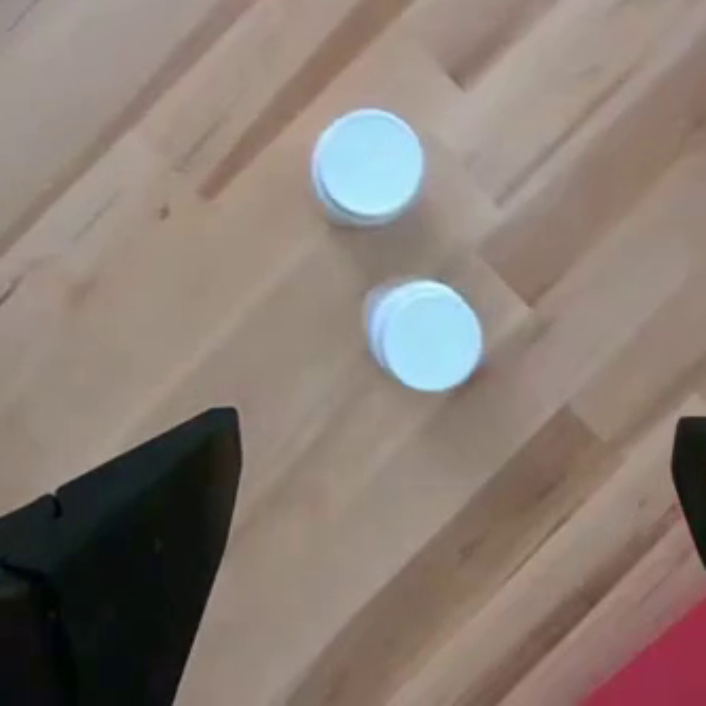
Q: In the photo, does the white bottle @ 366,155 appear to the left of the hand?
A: yes
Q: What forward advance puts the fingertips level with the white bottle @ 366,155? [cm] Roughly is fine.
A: 14 cm
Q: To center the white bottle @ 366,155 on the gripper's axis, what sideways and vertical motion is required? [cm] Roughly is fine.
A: left by 2 cm and up by 3 cm
